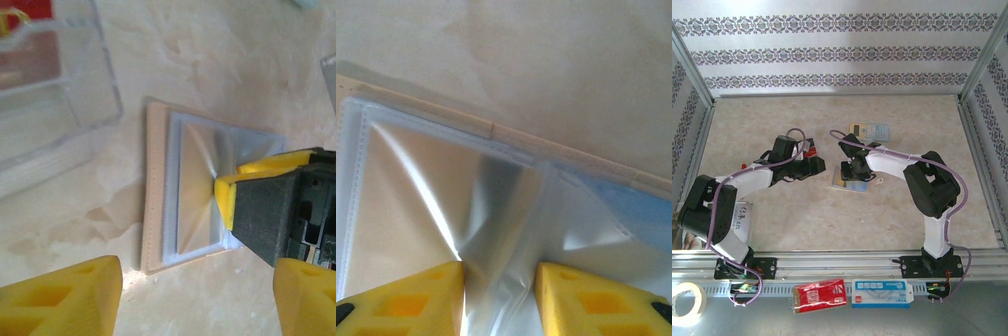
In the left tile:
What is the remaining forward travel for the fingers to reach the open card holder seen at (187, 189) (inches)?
3.5
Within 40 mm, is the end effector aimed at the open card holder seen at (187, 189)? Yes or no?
Yes.
